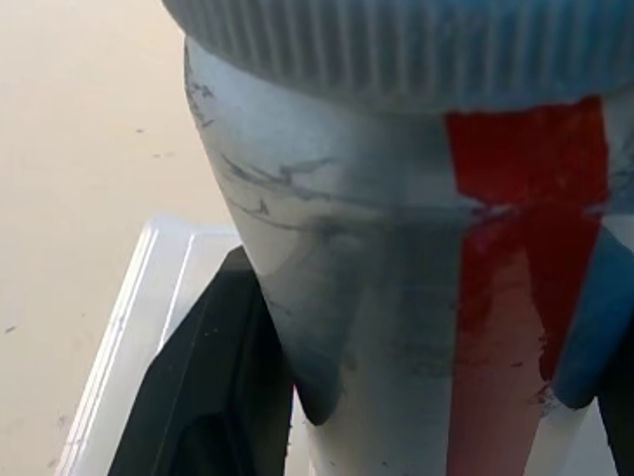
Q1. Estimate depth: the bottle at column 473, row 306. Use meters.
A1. 0.069 m.

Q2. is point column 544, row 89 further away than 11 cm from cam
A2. No.

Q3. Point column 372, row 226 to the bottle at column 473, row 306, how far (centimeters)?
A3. 1.5 cm.

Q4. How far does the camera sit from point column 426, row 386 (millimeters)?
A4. 81 mm.

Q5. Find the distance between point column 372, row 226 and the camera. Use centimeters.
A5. 6.3 cm.

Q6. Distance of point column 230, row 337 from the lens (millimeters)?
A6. 93 mm.

